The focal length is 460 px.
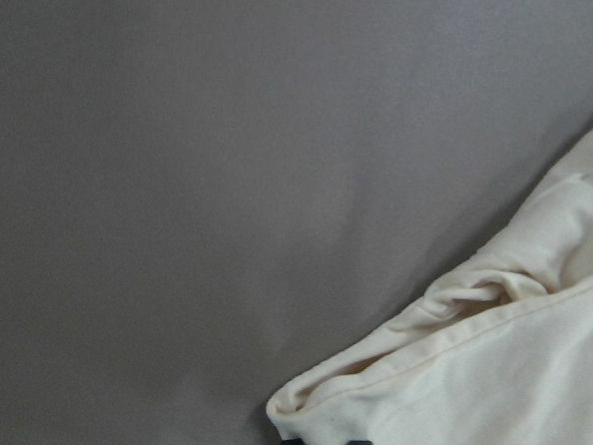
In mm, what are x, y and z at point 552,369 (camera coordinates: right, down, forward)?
(91, 52, 165)

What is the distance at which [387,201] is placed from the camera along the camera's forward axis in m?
0.168

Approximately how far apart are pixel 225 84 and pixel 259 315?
7.8 centimetres

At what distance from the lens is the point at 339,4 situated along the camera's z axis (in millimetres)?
164

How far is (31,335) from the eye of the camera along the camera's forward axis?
140 mm

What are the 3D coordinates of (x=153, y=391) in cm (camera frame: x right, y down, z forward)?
(-4.6, 5.4, 14.8)

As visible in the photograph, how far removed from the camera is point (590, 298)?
0.162 m

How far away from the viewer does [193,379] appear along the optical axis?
0.151 metres

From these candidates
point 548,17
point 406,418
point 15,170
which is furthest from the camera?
point 548,17

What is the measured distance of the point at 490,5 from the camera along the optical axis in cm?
17.9

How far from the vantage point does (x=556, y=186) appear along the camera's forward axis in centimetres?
17.2

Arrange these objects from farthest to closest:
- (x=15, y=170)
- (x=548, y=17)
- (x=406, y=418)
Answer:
(x=548, y=17)
(x=406, y=418)
(x=15, y=170)

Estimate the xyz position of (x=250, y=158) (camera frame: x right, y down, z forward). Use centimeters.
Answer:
(-1.6, -2.2, 15.6)

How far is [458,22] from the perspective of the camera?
0.175 meters

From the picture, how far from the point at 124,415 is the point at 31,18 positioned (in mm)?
126

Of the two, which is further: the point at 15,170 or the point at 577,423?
the point at 577,423

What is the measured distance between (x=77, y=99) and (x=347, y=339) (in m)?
0.119

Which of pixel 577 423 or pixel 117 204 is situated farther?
pixel 577 423

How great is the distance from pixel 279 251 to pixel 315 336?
32 millimetres

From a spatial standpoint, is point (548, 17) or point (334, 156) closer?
point (334, 156)

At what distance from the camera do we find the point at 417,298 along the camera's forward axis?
170mm

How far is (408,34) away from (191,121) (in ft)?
0.281
